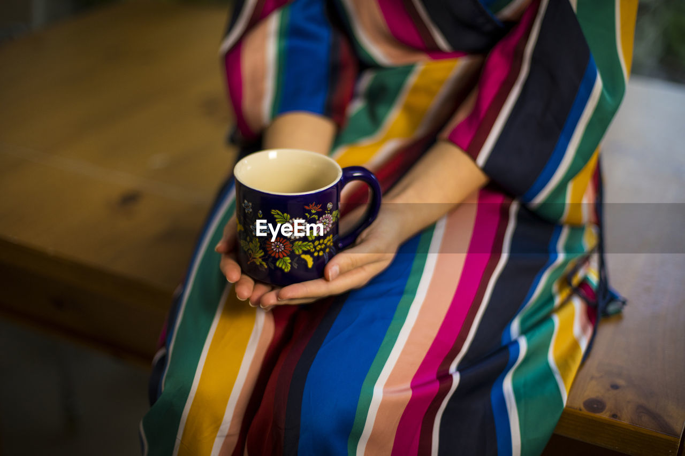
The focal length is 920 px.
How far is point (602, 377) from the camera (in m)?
0.853
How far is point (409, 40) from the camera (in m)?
0.901
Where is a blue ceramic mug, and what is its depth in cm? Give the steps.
Pixel: (294, 213)
Opposite edges: (249, 275), (332, 160)
Apparent span = √((332 − 249)² + (275 − 160)²) = 142 px
Physical span ≈ 11.2 cm
Depth = focal length × physical span / apparent span = 920 × 11.2 / 142 = 72.6 cm
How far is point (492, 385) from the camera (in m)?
0.788
